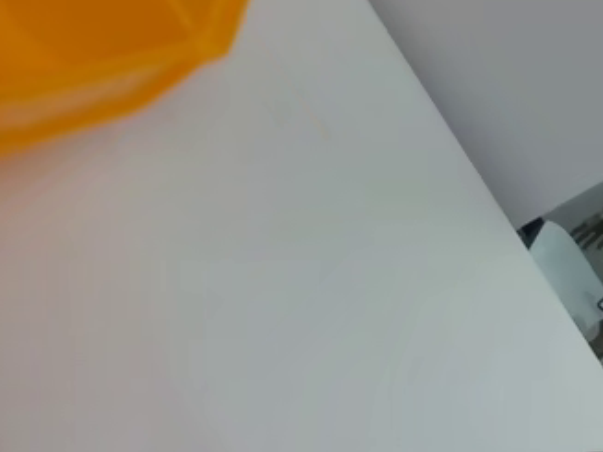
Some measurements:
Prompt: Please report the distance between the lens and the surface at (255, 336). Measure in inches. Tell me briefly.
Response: The surface at (255, 336) sits 16.5 inches from the camera.

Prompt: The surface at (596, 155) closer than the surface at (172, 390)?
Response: no

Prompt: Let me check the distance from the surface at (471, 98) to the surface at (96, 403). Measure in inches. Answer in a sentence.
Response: The direct distance between the surface at (471, 98) and the surface at (96, 403) works out to 16.3 inches.

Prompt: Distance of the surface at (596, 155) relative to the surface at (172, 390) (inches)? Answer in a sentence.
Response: A straight line from the surface at (172, 390) to the surface at (596, 155) would be 15.5 inches long.

